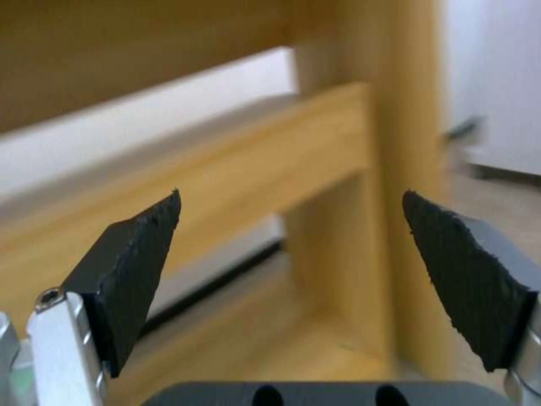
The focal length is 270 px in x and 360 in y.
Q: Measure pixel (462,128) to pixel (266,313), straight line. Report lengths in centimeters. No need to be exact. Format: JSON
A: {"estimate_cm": 153}
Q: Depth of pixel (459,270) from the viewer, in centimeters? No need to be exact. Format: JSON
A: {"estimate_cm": 9}
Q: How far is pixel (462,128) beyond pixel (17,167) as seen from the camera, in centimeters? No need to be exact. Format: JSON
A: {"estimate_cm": 88}
